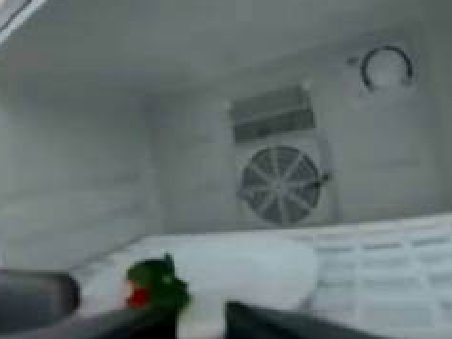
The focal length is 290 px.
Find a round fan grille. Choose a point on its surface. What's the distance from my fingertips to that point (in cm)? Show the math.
Where the fingertips would meet: pixel (179, 300), depth ≈ 10.7 cm
Round fan grille: pixel (281, 181), depth ≈ 28.1 cm
Ahead = object depth − fingertip depth = 28.1 − 10.7 = 17.4 cm
Right of the fingertips ≈ 9.1 cm
Down from the fingertips ≈ -3.7 cm
Total distance = √(ahead² + right² + down²) = √(17.4² + 9.1² + (-3.7)²) = 20.0 cm
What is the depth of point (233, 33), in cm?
21.5
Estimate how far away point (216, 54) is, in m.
0.25
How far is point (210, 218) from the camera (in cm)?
33.4
